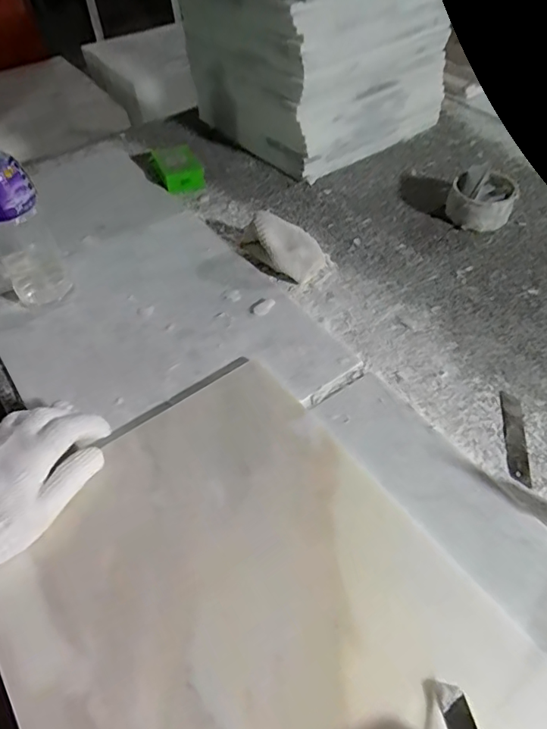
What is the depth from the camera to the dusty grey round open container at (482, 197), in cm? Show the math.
Edges: (496, 171), (463, 229)
Actual size across the view: about 9.0 cm
Apparent size = sqrt((496 - 463)^2 + (229 - 171)^2) = 67 px
Focal length: about 500 px
Depth = focal length * actual size / apparent size = 500 * 9.0 / 67 = 67.2 cm
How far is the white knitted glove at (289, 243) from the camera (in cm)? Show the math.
Edges: (249, 223), (322, 269)
Actual size across the view: about 10.6 cm
Apparent size = sqrt((322 - 249)^2 + (269 - 223)^2) = 86 px
Depth = focal length * actual size / apparent size = 500 * 10.6 / 86 = 61.6 cm
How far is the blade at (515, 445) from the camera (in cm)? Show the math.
Edges: (509, 394), (520, 483)
Actual size across the view: about 8.4 cm
Apparent size = sqrt((520 - 509)^2 + (483 - 394)^2) = 90 px
Depth = focal length * actual size / apparent size = 500 * 8.4 / 90 = 46.7 cm
